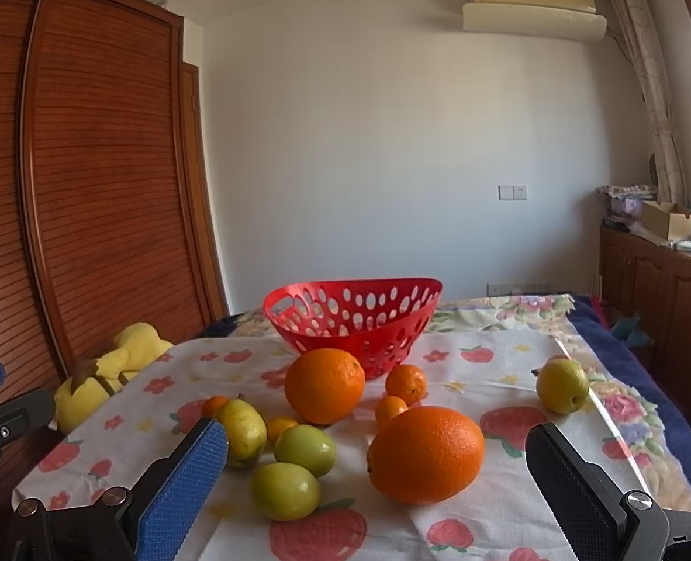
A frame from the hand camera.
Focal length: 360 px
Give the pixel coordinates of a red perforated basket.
(354, 310)
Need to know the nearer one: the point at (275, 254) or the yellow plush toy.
The yellow plush toy.
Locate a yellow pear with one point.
(242, 429)
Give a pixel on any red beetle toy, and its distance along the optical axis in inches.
I don't see any red beetle toy in this image.
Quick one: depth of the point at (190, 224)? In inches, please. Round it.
52 in.
